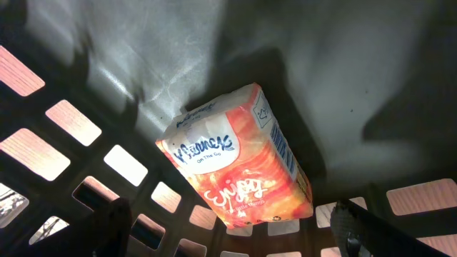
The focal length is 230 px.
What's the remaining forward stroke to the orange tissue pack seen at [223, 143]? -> That'd be 1.7 cm.
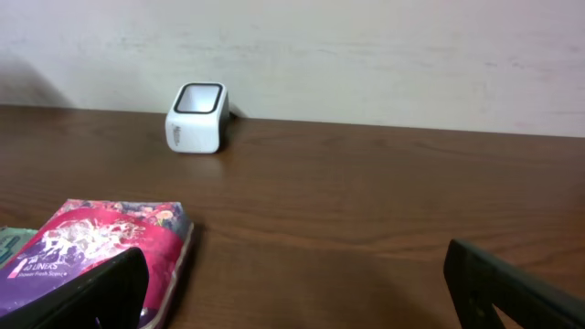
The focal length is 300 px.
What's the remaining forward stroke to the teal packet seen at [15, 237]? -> That'd be 15.2 cm.
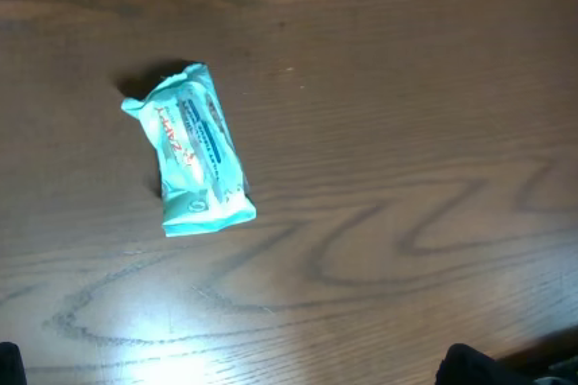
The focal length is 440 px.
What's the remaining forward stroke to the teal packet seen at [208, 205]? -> That'd be 21.4 cm.
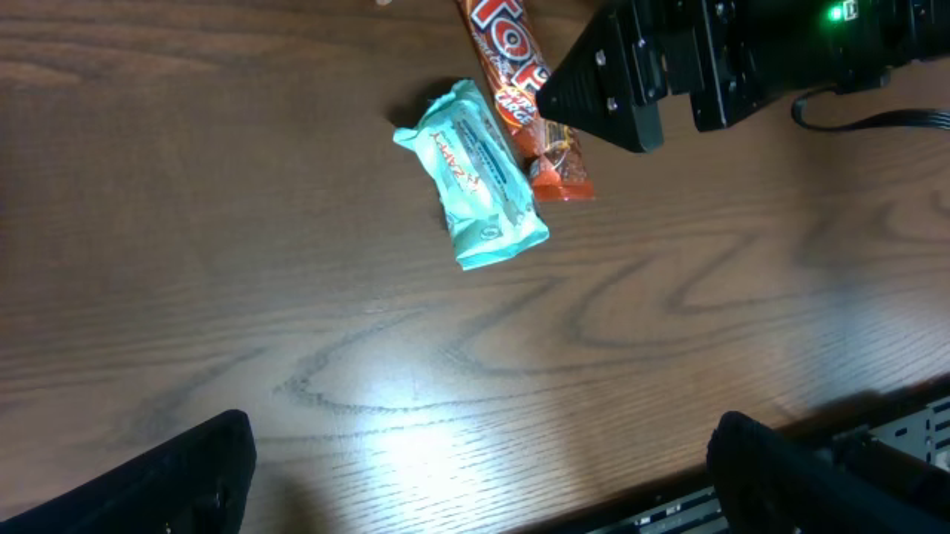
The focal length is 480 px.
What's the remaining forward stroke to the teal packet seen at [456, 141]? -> That'd be 23.5 cm.
